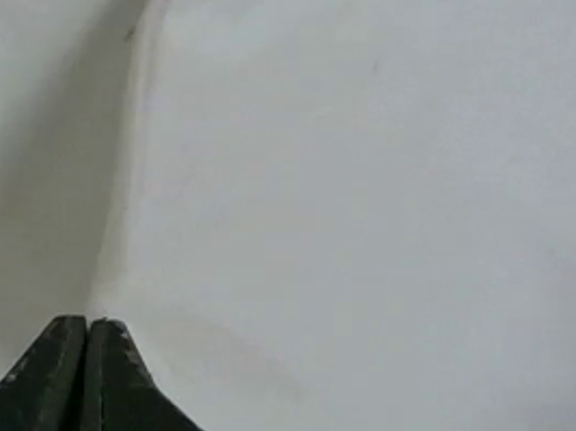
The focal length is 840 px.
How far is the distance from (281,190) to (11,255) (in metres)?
0.108

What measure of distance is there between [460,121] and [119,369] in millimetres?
292

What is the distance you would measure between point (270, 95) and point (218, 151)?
0.032 meters

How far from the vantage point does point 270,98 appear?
28.2 cm

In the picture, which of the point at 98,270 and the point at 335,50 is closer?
the point at 98,270

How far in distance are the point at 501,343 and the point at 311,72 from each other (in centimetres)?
17.8

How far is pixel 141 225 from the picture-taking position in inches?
9.25

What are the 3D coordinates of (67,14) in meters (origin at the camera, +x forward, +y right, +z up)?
(0.217, -0.058, 0.053)

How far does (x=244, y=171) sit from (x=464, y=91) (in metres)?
0.149

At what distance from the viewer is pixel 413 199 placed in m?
0.350

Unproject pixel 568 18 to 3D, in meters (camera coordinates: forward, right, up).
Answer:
(0.475, 0.141, 0.101)

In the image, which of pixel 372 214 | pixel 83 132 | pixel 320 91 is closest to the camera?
pixel 83 132

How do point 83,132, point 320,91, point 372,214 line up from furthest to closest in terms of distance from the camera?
point 372,214
point 320,91
point 83,132

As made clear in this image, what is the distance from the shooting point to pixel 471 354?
0.387 meters

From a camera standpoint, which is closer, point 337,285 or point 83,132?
point 83,132

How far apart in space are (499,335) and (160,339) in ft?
0.701

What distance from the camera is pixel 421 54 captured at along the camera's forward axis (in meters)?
0.358

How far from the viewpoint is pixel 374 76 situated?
1.084 feet

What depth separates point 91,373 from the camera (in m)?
0.111

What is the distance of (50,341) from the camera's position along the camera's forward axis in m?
0.124

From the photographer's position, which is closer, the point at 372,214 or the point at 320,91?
the point at 320,91

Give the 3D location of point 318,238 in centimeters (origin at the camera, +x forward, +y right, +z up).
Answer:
(30.1, 0.9, -0.8)

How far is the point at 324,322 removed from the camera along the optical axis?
0.991 feet
